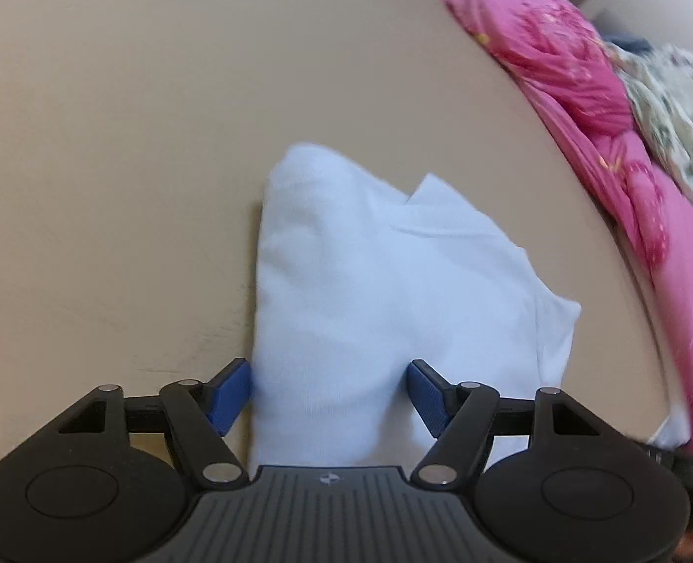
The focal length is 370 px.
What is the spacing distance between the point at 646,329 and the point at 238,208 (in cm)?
83.8

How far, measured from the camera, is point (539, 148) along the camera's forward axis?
1.966 feet

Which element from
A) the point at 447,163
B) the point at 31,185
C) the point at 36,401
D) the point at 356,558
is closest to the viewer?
the point at 356,558

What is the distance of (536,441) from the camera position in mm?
68

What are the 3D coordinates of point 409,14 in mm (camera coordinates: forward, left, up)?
(585, -129, 530)

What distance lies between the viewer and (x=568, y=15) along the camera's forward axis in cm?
76.5

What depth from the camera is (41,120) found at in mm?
139

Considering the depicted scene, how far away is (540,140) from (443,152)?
0.445 metres

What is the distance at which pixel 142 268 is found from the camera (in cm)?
14.7

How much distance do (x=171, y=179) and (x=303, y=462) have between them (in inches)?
5.92

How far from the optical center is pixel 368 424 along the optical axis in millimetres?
141

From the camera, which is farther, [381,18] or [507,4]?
[507,4]

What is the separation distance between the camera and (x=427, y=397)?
0.129 metres

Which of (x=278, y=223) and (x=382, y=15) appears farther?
(x=382, y=15)

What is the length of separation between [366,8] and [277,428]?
0.597 meters

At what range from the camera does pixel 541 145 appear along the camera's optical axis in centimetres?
62.1

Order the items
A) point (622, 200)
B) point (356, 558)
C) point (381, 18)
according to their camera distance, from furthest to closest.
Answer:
point (622, 200), point (381, 18), point (356, 558)

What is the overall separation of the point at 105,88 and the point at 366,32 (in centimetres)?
36.5

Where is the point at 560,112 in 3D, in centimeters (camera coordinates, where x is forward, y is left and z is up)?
(73.2, -53.3, 41.6)

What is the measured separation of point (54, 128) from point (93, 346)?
0.128 metres

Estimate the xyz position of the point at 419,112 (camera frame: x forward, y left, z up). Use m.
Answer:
(0.363, -0.080, 0.182)

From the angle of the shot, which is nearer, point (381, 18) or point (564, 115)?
point (381, 18)

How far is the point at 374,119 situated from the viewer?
30.5cm
